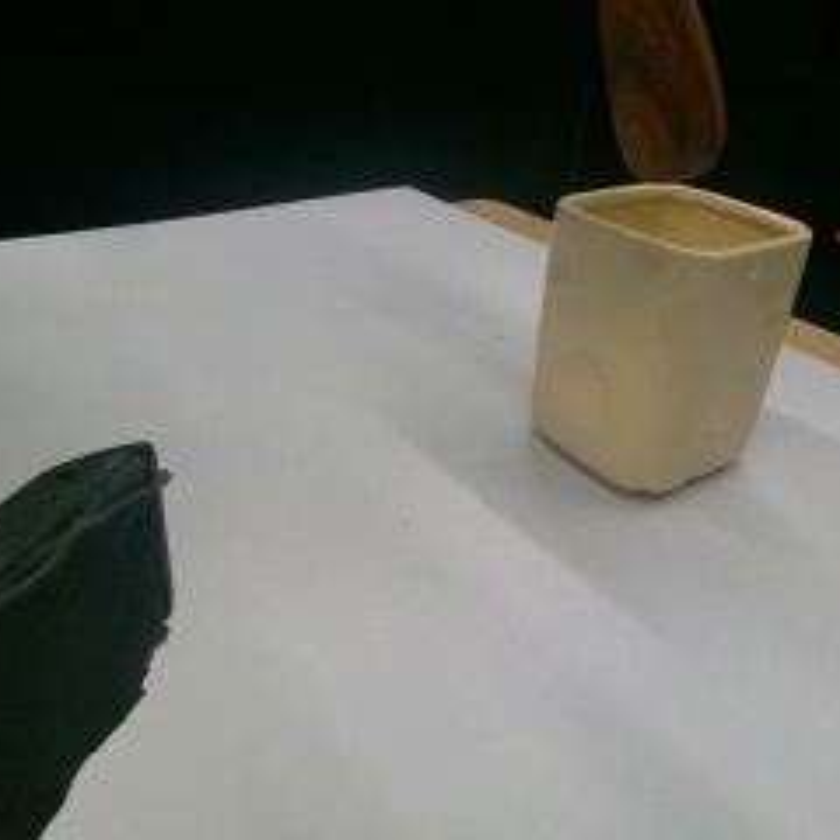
Operator: Would turning the camera left reduce the error in centring the cup?
Robot: no
Operator: If this photo were rotated 180 degrees, would the cup end up left of centre?
Robot: yes
